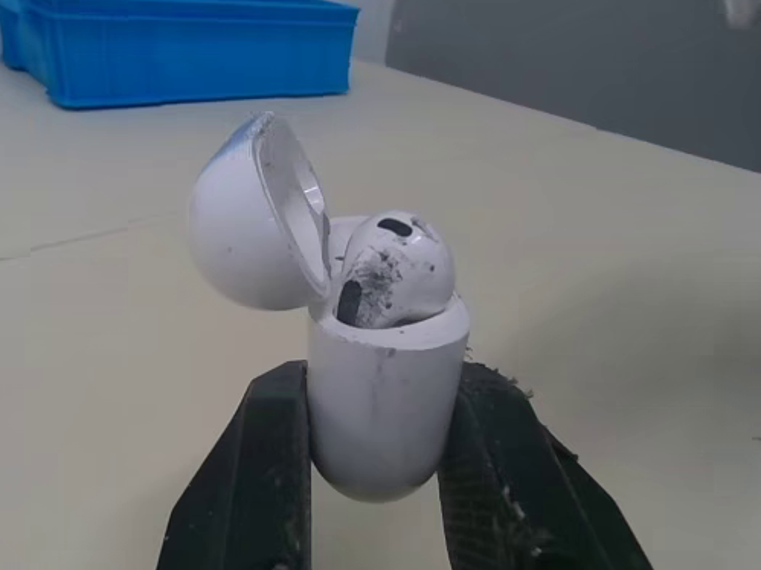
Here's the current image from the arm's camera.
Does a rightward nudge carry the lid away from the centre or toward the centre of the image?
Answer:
Toward the centre
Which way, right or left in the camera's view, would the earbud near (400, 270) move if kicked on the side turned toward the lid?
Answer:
Right
